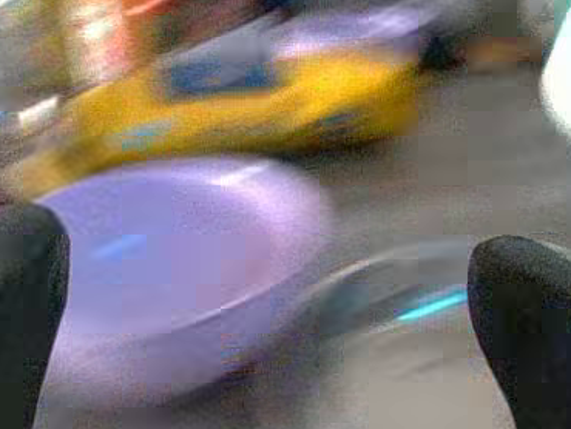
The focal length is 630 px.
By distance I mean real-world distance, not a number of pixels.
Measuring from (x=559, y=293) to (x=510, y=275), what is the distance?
1.2cm

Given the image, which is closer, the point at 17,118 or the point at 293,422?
the point at 293,422

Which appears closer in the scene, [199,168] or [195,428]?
[195,428]

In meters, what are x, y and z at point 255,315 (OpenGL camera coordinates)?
(-0.011, -0.037, -0.233)

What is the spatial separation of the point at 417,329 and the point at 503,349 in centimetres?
16.8

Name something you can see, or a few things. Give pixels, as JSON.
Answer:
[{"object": "lilac bowl", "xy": [181, 250]}]

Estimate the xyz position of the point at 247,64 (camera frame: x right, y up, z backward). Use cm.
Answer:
(-2.9, 11.2, -46.9)

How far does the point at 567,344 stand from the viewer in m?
0.078

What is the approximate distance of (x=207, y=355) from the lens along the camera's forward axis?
0.235 m

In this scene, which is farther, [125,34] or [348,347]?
[125,34]

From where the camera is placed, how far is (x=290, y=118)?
439 millimetres

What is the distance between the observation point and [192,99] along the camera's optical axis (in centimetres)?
43.9

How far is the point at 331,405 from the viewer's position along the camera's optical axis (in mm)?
236

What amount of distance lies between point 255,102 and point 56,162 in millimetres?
142

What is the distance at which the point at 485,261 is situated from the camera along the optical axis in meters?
0.101

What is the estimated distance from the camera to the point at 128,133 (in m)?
0.422

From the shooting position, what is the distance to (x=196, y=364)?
236 millimetres

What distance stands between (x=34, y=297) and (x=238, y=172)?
0.236m
